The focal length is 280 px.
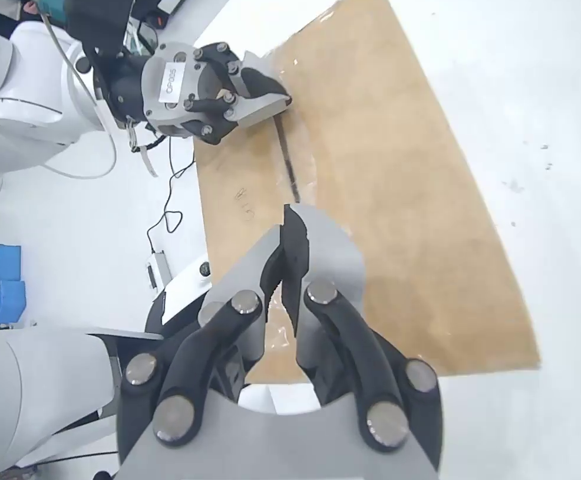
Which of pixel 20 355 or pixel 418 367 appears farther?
pixel 20 355

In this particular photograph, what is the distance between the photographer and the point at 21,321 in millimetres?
2721

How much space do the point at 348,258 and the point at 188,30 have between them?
2162 mm

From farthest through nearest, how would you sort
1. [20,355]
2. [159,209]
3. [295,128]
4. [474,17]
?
[159,209] > [20,355] > [474,17] > [295,128]

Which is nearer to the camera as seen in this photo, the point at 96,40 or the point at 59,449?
the point at 96,40

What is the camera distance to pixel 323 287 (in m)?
0.09

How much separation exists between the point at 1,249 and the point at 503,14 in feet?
13.80

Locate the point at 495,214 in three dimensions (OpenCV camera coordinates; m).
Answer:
(0.217, -0.027, 0.291)

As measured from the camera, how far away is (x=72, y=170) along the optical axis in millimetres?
2381

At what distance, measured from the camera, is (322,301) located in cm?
8.3

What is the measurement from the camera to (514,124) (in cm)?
28.7

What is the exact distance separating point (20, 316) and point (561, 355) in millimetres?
4002

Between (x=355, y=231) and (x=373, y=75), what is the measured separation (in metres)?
0.12

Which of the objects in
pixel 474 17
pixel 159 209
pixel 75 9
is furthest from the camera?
pixel 159 209

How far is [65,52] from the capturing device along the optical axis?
23.2 cm

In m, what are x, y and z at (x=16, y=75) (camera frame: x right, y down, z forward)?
(-0.251, -0.150, 0.230)

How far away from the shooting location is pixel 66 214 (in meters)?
2.36

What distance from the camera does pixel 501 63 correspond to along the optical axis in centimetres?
29.5

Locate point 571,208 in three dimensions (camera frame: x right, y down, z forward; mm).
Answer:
(272, -30, 256)

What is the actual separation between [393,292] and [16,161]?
1.371 ft

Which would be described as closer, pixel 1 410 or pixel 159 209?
pixel 1 410

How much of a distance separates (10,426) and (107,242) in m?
1.81

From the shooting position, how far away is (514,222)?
0.28m
